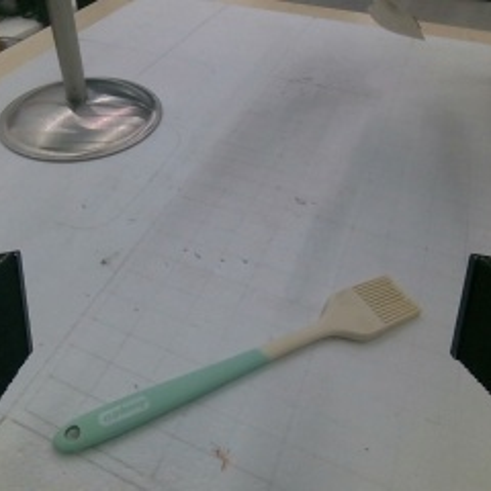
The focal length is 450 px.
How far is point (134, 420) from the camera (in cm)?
20.7
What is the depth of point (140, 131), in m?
0.385
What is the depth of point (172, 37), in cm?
53.8
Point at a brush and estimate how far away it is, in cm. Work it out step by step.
Pixel: (234, 373)
Edge pixels: (60, 429), (407, 294)
Apparent span = sqrt((407 - 60)**2 + (429 - 294)**2) = 372 px
Physical span ~ 20.1 cm
Depth = focal length * physical span / apparent span = 450 * 20.1 / 372 = 24.3 cm
